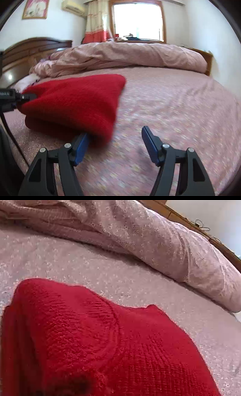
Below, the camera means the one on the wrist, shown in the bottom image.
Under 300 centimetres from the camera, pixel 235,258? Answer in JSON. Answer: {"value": true}
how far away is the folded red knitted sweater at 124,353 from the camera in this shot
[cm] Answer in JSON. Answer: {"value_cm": 14.9}
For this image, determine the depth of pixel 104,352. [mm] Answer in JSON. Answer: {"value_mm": 134}
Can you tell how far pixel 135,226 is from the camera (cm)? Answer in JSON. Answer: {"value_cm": 55.9}
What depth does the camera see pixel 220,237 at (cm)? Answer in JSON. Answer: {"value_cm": 242.9}
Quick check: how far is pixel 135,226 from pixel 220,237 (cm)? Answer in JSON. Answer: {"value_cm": 232.6}
